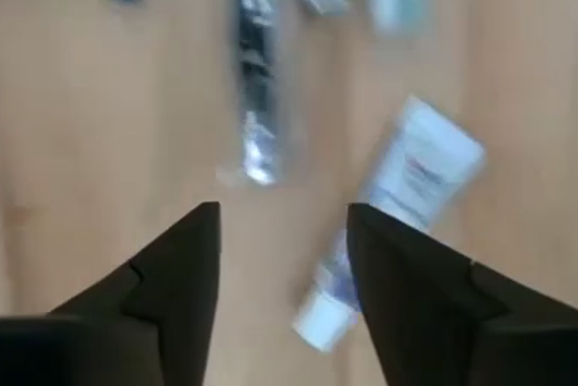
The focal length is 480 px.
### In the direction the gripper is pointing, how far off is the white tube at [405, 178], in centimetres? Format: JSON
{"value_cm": 7.2}

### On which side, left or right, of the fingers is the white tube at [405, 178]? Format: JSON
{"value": "right"}

